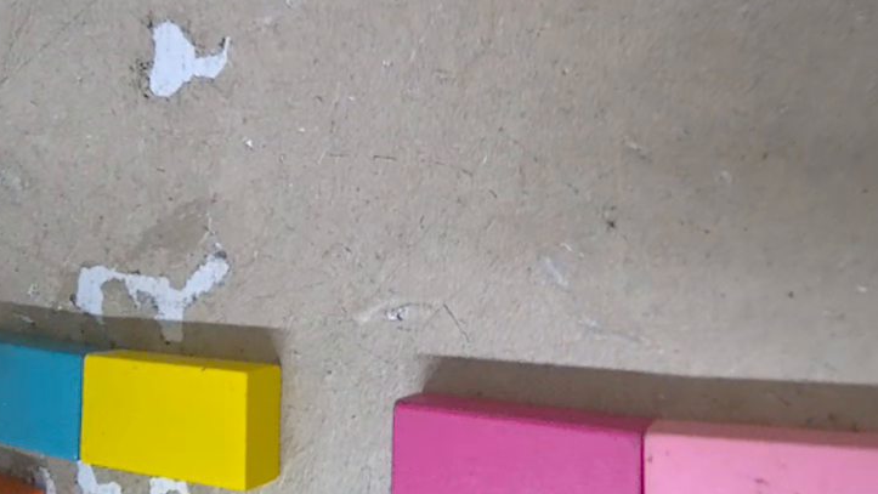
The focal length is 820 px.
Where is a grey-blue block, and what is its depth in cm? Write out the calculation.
Position in the image: (16, 376)
Edge pixels: (11, 447), (21, 333)
Size in the image = sqrt((21 - 11)**2 + (447 - 333)**2) = 114 px
Real size ~ 3.3 cm
Distance = focal length * real size / size in the image = 820 * 3.3 / 114 = 23.7 cm
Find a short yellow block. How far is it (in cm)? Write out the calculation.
Position in the image: (179, 416)
Edge pixels: (176, 478), (187, 357)
Size in the image = sqrt((187 - 176)**2 + (478 - 357)**2) = 121 px
Real size ~ 3.1 cm
Distance = focal length * real size / size in the image = 820 * 3.1 / 121 = 21.0 cm
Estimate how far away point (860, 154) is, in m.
0.169
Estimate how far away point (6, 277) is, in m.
0.276
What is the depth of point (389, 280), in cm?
21.5
